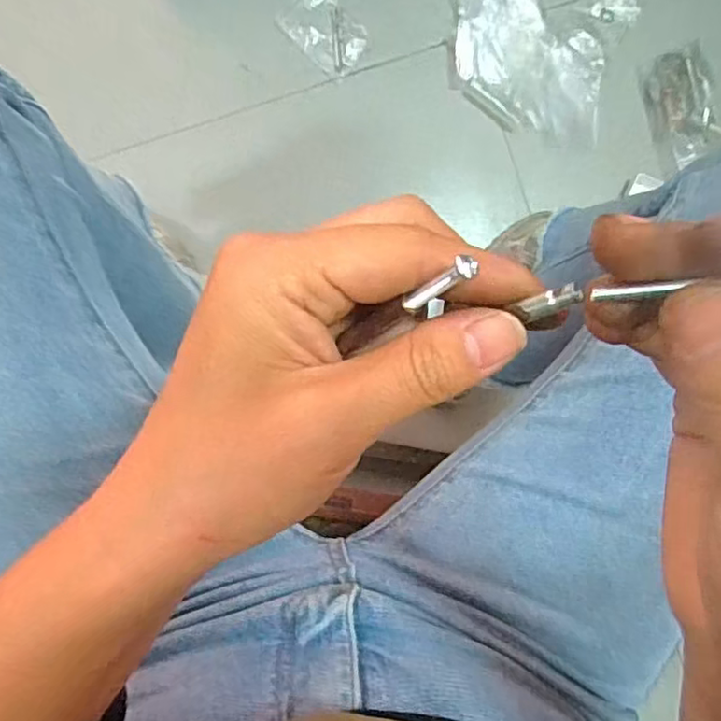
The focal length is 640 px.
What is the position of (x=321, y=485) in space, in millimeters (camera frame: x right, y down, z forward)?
(-9, 30, 150)

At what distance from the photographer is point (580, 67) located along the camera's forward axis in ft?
2.426

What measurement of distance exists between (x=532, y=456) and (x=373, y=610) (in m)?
0.123

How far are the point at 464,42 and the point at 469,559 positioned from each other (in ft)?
1.926

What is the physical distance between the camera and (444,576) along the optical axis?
0.348 metres

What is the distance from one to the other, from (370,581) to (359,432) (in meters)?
0.202

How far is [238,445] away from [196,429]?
1.1 cm

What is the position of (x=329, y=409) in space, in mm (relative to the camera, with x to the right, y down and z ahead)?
(-7, 11, 145)

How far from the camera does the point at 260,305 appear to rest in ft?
0.475

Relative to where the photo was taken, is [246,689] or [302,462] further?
[246,689]

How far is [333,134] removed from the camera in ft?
2.421

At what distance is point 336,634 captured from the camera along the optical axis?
0.295 meters

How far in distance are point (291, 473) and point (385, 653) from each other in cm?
18.8

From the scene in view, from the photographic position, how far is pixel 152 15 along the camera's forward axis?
72.3cm

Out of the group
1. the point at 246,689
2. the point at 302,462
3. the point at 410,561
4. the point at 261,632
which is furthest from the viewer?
the point at 410,561

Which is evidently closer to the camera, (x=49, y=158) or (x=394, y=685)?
(x=394, y=685)

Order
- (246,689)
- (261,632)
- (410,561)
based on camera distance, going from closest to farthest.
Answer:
(246,689), (261,632), (410,561)

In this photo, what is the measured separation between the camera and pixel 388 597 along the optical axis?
1.053 ft

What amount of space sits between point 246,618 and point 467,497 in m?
0.138

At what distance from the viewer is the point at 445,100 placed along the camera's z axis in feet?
2.407

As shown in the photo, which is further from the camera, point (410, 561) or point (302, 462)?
point (410, 561)

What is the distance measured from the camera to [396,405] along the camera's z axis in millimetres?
149

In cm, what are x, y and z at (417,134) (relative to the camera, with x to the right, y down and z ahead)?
(6.5, -25.3, 74.6)
